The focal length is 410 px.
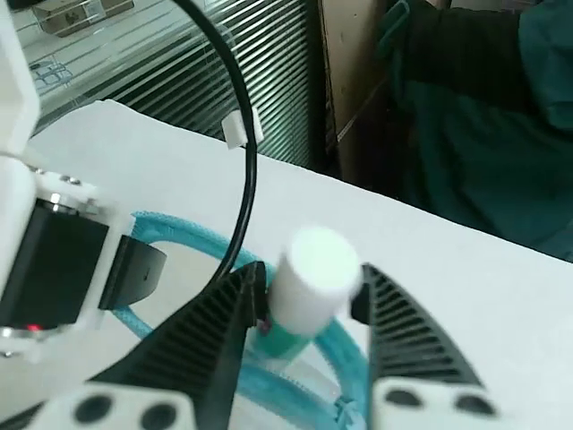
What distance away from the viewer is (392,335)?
0.314ft

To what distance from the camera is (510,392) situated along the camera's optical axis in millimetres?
314

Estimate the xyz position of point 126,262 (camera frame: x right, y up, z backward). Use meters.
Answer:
(-0.052, -0.018, -0.138)

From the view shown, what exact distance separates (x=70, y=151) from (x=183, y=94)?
0.30 meters

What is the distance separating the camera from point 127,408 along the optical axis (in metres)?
0.07

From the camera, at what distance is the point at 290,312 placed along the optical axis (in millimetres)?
128

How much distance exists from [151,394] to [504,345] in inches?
13.60

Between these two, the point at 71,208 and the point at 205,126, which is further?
the point at 205,126

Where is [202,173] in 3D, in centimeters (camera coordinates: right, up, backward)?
(-9.8, 4.4, -50.7)

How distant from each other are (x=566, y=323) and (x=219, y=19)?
2.418 feet

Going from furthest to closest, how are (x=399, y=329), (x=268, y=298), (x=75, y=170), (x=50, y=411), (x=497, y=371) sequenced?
(x=75, y=170), (x=497, y=371), (x=268, y=298), (x=399, y=329), (x=50, y=411)

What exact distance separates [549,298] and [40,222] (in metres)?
0.40

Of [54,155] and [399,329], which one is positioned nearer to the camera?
[399,329]

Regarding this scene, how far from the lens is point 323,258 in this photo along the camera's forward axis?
12.3 centimetres

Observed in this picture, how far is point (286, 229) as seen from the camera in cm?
43.7

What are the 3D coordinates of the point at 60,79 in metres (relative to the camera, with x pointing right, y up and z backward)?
(-0.335, 0.196, -0.620)

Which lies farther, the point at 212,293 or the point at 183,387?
the point at 212,293

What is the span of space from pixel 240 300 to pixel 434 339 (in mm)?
51

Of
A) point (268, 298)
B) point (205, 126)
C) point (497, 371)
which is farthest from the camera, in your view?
point (205, 126)

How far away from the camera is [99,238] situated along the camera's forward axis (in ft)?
0.40

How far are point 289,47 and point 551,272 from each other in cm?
78.2

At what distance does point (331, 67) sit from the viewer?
1008 mm

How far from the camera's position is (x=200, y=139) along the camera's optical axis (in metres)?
0.55
